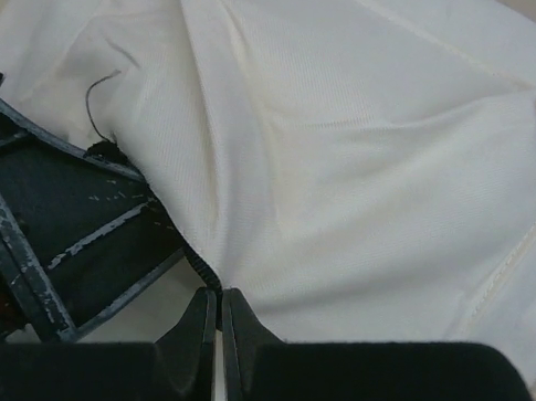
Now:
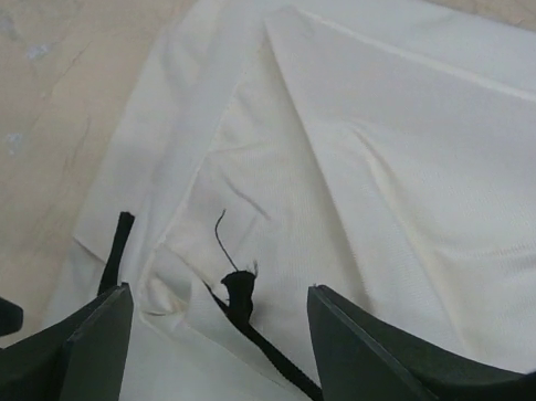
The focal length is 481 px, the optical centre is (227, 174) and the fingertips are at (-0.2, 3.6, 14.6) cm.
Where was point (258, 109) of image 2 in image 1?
out of view
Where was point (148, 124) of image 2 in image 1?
out of view
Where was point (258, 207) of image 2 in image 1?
[130, 64]
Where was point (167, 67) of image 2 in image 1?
out of view
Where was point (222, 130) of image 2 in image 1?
out of view
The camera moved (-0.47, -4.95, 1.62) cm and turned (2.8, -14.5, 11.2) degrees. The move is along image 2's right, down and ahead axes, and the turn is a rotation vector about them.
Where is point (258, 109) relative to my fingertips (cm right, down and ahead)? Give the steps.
Match in image 1: out of view, so can't triangulate
Depth by eye ~ 24.3 cm
Right of the camera = (x - centre x) * depth / focal length = (258 - 227) * 24.3 / 481 = 1.6 cm
Down from the camera = (y - centre y) * depth / focal length = (109 - 174) * 24.3 / 481 = -3.3 cm
Offset = (right, down, depth) - fingertips = (1.6, -3.3, 24.3) - (-0.2, 3.6, 14.6) = (1.8, -6.9, 9.7) cm
Between the fingers? no
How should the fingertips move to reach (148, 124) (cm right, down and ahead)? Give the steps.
Match in image 1: out of view, so can't triangulate
Depth by eye ~ 28.8 cm
Right of the camera = (x - centre x) * depth / focal length = (148 - 227) * 28.8 / 481 = -4.7 cm
Down from the camera = (y - centre y) * depth / focal length = (124 - 174) * 28.8 / 481 = -3.0 cm
Offset = (right, down, depth) - fingertips = (-4.7, -3.0, 28.8) - (-0.2, 3.6, 14.6) = (-4.5, -6.6, 14.2) cm
Between the fingers? no
